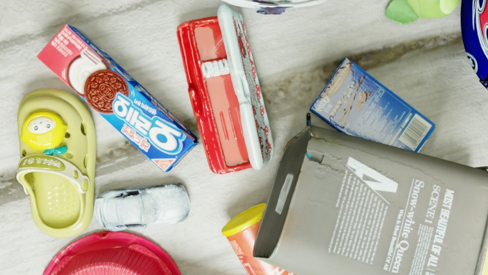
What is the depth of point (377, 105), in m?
0.756
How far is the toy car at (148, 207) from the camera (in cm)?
73.6
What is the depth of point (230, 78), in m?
0.654
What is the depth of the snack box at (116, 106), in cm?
70.6
